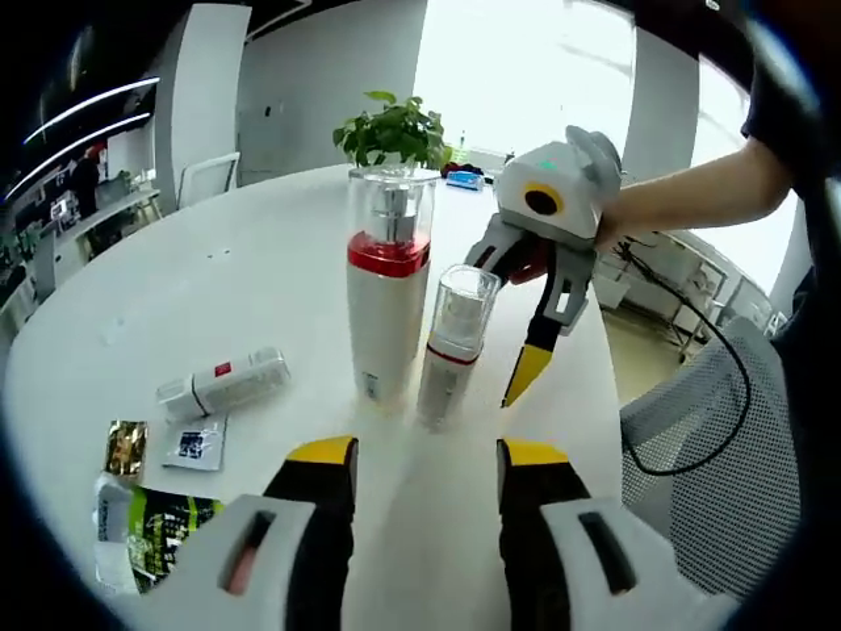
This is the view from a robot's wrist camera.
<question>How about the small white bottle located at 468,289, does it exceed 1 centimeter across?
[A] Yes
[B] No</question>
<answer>A</answer>
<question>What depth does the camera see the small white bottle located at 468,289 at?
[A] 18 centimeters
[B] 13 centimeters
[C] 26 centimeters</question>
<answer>B</answer>
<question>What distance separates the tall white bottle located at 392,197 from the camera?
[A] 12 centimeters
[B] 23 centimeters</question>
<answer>A</answer>
